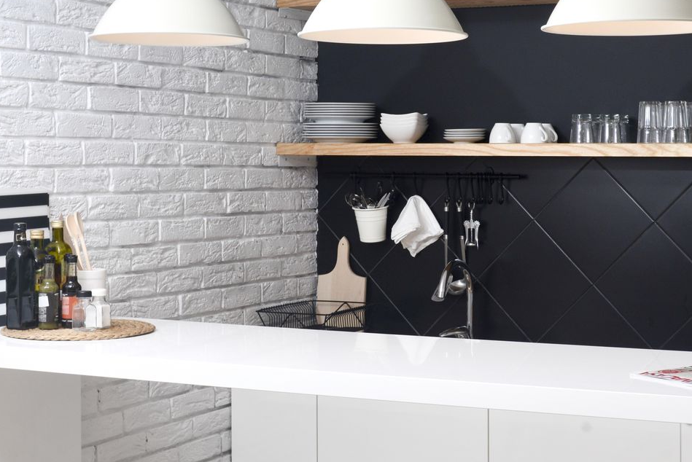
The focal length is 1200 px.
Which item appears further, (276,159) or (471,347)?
(276,159)

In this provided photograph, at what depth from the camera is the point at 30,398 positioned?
317 cm

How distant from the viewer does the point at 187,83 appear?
3.87m

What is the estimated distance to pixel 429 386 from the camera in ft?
7.41

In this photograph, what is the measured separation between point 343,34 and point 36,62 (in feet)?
3.58

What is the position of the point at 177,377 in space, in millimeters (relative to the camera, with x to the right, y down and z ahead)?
(-347, 304, 2537)

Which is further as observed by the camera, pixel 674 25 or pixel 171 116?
pixel 171 116

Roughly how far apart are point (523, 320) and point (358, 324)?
603 mm

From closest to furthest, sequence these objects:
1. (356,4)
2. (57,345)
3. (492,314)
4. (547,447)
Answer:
(356,4) → (57,345) → (547,447) → (492,314)

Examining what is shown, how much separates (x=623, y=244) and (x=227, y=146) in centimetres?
136

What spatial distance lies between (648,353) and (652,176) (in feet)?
4.92

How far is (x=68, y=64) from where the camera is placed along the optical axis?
3.44 metres

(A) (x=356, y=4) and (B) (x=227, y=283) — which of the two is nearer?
(A) (x=356, y=4)

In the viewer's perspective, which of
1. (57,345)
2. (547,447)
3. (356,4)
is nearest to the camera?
(356,4)

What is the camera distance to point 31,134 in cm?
332

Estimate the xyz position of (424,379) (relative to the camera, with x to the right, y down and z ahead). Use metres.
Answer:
(0.15, 0.28, 2.26)

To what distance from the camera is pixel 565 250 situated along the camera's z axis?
161 inches

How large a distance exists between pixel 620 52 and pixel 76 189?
5.91 ft

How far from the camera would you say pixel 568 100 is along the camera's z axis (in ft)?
13.3

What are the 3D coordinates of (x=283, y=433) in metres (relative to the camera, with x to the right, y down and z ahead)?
(-0.20, 0.66, 3.94)

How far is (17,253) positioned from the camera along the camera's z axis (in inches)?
118

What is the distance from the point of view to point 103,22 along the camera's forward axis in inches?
102

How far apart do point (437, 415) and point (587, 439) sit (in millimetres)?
477
